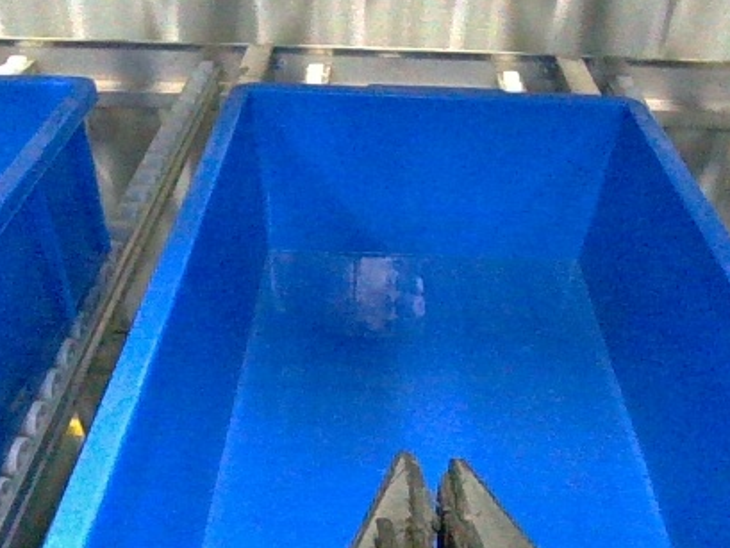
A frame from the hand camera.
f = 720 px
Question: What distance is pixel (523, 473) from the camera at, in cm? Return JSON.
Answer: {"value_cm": 51.1}

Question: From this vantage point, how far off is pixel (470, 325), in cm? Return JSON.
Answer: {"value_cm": 64.1}

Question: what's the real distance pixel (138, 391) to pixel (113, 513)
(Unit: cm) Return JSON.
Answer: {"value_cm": 6.3}

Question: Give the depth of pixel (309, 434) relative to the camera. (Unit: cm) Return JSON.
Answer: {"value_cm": 54.0}

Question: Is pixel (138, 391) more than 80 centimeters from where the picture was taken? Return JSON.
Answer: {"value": false}

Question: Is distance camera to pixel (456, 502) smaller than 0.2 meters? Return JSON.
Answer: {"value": true}

